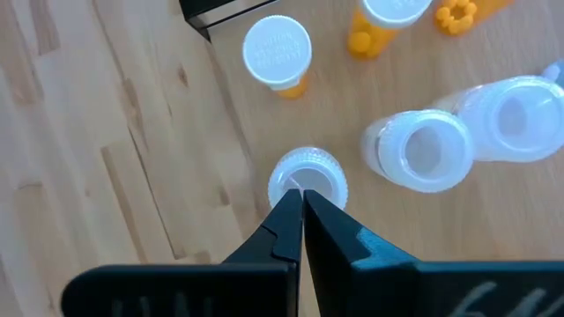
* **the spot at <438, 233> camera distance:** 0.170 metres
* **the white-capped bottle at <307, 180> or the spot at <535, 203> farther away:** the spot at <535, 203>
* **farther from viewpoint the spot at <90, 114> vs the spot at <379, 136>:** the spot at <90, 114>
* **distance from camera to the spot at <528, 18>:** 0.158 metres
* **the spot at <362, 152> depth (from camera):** 0.168 metres
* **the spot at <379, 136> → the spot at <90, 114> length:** 0.350 metres
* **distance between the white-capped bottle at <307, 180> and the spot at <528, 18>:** 0.157 metres
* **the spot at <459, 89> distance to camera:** 0.163 metres
